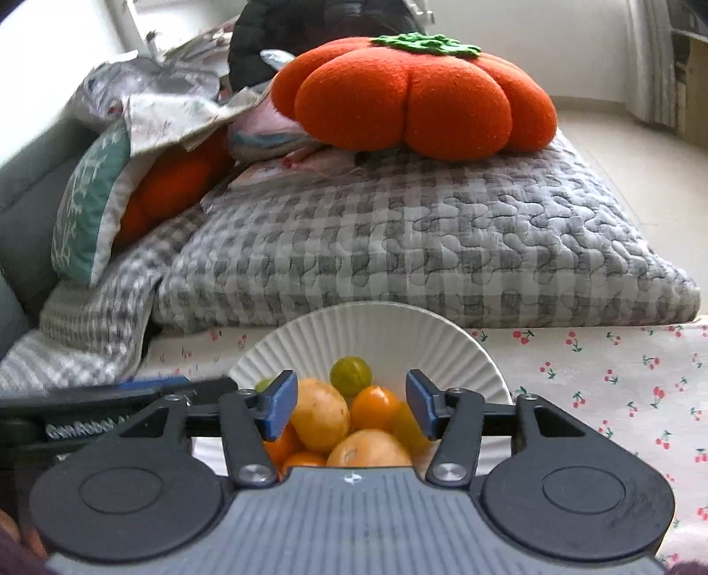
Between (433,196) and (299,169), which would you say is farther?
(299,169)

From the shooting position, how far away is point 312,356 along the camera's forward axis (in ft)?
0.821

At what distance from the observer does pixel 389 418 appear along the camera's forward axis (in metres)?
0.190

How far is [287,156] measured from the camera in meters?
0.428

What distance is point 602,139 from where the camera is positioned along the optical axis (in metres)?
1.140

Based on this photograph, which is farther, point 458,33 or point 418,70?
point 458,33

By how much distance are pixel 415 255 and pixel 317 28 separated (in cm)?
92.1

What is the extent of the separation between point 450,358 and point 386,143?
22.2cm

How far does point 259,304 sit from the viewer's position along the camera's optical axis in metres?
0.314

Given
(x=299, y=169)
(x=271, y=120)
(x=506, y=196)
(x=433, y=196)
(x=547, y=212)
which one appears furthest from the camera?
(x=271, y=120)

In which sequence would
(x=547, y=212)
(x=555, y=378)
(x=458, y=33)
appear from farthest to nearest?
(x=458, y=33), (x=547, y=212), (x=555, y=378)

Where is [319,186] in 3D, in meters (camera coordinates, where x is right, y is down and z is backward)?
(-0.038, -0.133, -0.368)

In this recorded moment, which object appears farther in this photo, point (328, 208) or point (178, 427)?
point (328, 208)

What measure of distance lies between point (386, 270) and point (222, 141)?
0.421m

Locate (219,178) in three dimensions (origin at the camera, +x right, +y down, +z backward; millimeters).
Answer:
(-239, -220, -532)

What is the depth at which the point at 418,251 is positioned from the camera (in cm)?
25.8

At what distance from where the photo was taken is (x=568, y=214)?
0.225 metres

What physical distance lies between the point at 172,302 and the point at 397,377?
27.4 cm

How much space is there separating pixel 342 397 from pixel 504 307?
0.464 ft

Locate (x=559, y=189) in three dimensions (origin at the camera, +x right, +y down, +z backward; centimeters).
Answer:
(19.2, -10.2, -24.6)

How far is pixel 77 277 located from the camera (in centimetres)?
37.6

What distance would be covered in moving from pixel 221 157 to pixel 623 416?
639 millimetres

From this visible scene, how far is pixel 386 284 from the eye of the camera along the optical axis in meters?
0.266
